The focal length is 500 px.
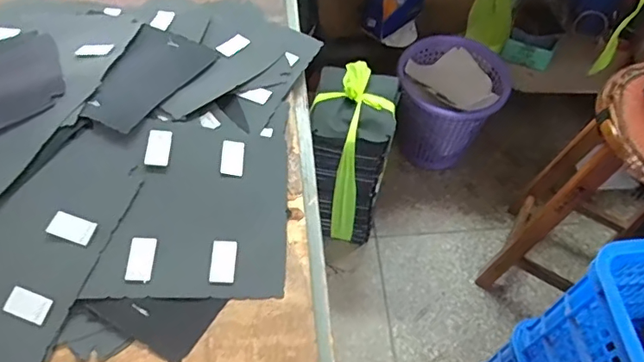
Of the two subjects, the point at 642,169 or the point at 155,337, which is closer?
the point at 155,337

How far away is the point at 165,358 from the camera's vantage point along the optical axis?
393 mm

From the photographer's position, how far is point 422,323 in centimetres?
123.3

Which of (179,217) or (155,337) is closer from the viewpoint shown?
(155,337)

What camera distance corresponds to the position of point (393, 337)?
120.1cm

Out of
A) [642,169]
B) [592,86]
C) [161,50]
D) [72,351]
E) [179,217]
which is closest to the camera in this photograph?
[72,351]

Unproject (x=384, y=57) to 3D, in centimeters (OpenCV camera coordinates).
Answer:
(19.1, -37.8, 153.7)

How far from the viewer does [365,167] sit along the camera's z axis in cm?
107.0

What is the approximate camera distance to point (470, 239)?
1.363 m

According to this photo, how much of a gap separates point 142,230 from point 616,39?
1390mm

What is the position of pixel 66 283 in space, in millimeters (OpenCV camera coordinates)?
(-206, 83, 407)

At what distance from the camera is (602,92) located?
845 mm

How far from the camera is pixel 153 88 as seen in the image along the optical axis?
0.511 meters

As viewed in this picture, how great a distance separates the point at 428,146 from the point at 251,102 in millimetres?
970

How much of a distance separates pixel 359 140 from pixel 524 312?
2.069 ft

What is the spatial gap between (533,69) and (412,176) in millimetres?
472

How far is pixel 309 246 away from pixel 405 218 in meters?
0.974

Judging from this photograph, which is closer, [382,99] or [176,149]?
[176,149]

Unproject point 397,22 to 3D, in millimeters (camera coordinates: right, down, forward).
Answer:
(212, -445, 1415)

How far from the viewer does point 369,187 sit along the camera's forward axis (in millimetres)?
1133

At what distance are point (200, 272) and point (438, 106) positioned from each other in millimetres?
950

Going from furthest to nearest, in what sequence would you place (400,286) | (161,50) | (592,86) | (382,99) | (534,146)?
(534,146) → (592,86) → (400,286) → (382,99) → (161,50)

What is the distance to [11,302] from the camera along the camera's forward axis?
398 millimetres
